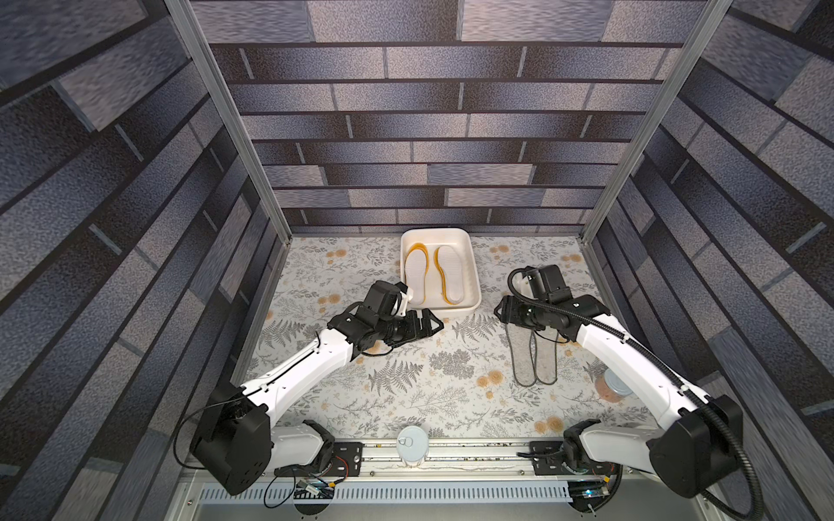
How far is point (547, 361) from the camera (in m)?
0.92
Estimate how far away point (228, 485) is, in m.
0.41
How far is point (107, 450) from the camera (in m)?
0.56
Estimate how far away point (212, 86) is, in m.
0.81
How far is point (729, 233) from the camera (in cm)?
68.9
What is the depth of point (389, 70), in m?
0.83
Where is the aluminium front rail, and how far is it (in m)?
(478, 457), 0.774 m
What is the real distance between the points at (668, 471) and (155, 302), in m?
0.95
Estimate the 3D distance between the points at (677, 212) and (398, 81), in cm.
82.1
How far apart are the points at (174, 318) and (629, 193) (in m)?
1.33
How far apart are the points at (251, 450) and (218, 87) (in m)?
0.87
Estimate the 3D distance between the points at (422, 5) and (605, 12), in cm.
42.9
